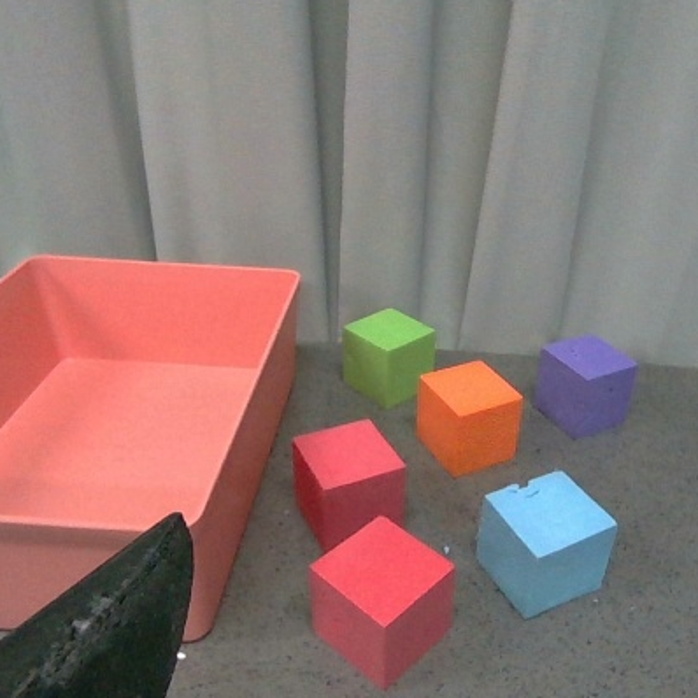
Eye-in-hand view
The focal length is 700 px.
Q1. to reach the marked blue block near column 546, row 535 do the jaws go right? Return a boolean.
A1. True

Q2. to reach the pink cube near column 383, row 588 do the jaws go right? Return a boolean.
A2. False

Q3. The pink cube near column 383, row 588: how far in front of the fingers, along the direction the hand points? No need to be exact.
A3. 20 cm.

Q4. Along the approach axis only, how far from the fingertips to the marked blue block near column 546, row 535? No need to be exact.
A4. 25 cm.

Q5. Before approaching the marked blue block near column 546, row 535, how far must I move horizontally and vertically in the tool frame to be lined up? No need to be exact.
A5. Right by 7 cm / down by 20 cm.

